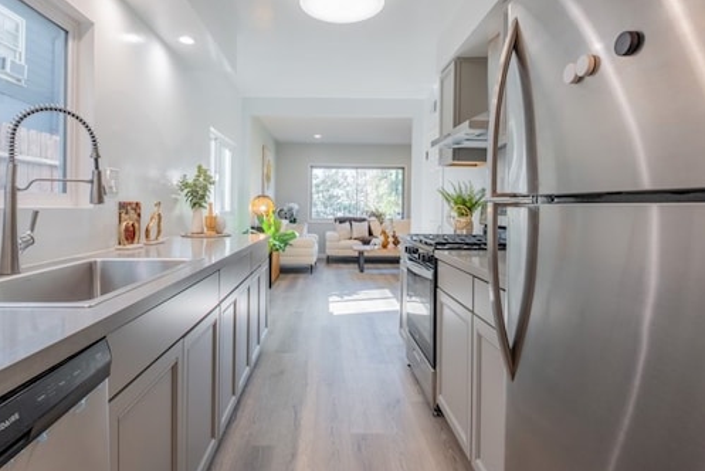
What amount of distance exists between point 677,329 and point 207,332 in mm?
1423

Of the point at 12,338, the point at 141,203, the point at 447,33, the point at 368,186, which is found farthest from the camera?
the point at 368,186

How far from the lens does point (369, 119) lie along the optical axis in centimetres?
605

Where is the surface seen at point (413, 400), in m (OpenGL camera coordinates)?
(0.35, -0.96, -2.37)

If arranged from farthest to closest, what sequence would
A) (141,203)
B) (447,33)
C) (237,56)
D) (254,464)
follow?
(237,56), (447,33), (141,203), (254,464)

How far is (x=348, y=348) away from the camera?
317cm

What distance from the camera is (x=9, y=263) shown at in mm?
1186

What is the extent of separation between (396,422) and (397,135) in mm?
6153

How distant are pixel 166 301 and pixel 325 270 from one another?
5977mm

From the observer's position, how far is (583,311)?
764 mm

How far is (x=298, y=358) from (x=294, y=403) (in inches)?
25.7

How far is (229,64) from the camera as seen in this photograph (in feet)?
10.1

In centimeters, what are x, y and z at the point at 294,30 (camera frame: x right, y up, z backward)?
(-50, 174, -315)

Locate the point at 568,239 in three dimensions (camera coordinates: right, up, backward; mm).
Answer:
(430, -4, -795)

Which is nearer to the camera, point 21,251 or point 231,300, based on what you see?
point 21,251

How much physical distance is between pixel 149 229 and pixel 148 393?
56.9 inches

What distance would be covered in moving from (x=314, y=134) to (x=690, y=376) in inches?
288

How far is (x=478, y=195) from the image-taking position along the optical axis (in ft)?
10.2

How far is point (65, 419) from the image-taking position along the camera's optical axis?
0.65 m

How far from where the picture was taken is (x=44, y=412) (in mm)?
584

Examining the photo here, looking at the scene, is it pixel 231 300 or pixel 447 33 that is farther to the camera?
pixel 447 33

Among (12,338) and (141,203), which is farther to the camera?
(141,203)

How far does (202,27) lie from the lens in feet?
7.39
